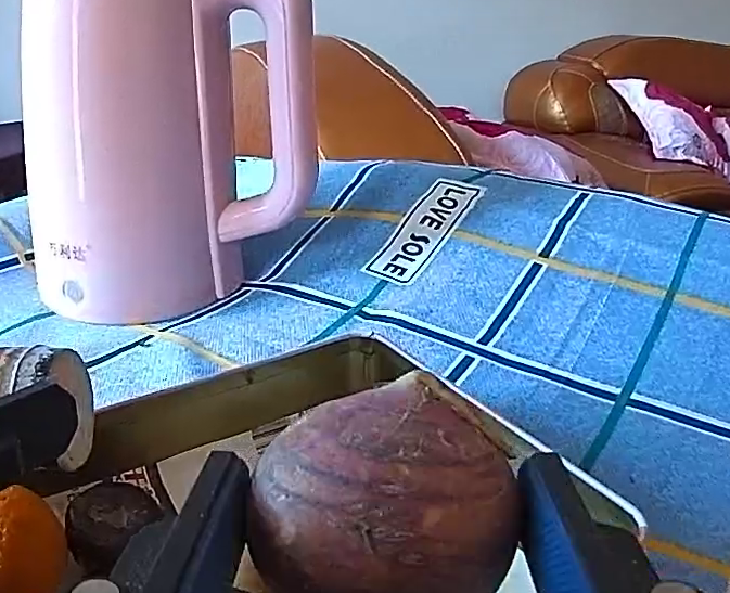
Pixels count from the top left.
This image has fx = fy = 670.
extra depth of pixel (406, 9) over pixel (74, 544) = 208 cm.
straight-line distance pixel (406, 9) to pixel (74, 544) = 238 cm.
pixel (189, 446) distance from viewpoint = 25 cm.
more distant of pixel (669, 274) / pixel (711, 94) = Pixel (711, 94).
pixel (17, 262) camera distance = 43 cm.
